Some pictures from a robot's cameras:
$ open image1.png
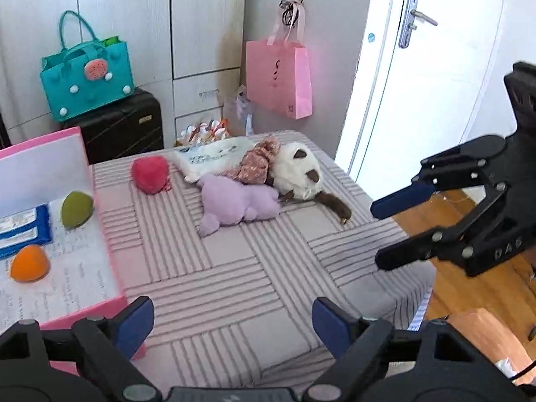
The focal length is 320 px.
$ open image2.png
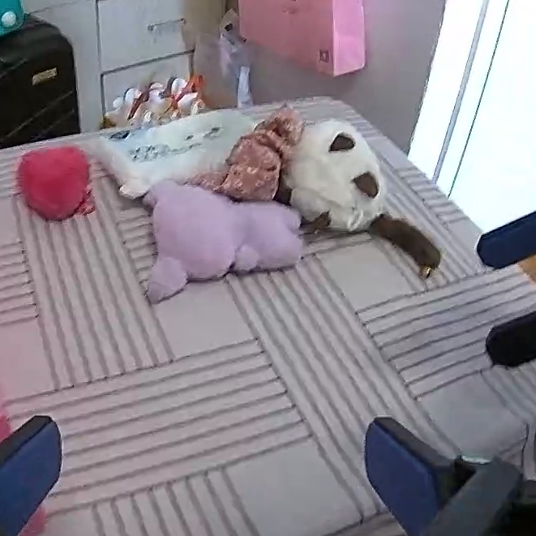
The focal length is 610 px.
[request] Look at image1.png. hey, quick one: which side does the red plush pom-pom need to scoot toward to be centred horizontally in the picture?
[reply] right
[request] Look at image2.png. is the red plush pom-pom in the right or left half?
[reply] left
